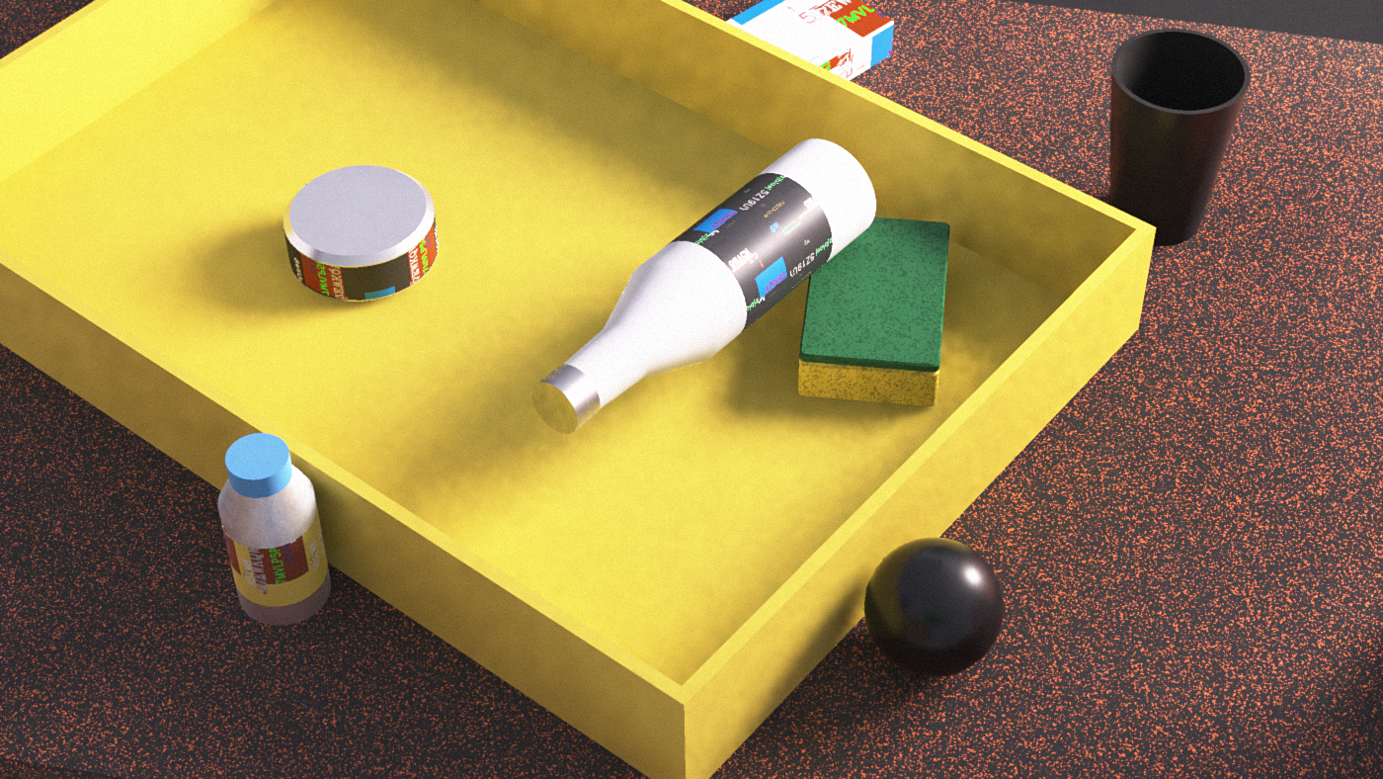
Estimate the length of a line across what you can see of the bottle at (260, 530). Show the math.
Actual span ~ 4.5 cm
Endpoints: (225, 538), (318, 519)
Apparent span = sqrt((318 - 225)**2 + (538 - 519)**2) = 95 px
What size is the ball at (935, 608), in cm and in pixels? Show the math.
Actual span ~ 6.5 cm
Endpoints: (890, 552), (977, 661)
Apparent span = sqrt((977 - 890)**2 + (661 - 552)**2) = 139 px
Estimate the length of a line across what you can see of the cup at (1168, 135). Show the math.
Actual span ~ 6.7 cm
Endpoints: (1110, 115), (1224, 155)
Apparent span = sqrt((1224 - 1110)**2 + (155 - 115)**2) = 121 px
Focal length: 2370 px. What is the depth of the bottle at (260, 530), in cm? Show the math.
Distance from the camera = focal length * actual span / apparent span = 2370 * 4.5 / 95 = 112.3 cm
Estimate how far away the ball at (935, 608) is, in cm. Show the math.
Distance from the camera = focal length * actual span / apparent span = 2370 * 6.5 / 139 = 110.8 cm
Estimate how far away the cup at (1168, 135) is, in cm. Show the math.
Distance from the camera = focal length * actual span / apparent span = 2370 * 6.7 / 121 = 131.2 cm
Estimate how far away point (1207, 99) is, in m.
1.344
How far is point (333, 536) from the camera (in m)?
1.181
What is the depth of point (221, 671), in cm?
115.5
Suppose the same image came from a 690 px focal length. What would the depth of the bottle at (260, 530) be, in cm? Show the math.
Distance from the camera = focal length * actual span / apparent span = 690 * 4.5 / 95 = 32.7 cm
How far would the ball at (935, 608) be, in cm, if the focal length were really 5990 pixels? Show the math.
Distance from the camera = focal length * actual span / apparent span = 5990 * 6.5 / 139 = 280.1 cm
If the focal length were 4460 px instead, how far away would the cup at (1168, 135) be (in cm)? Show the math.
Distance from the camera = focal length * actual span / apparent span = 4460 * 6.7 / 121 = 247.0 cm
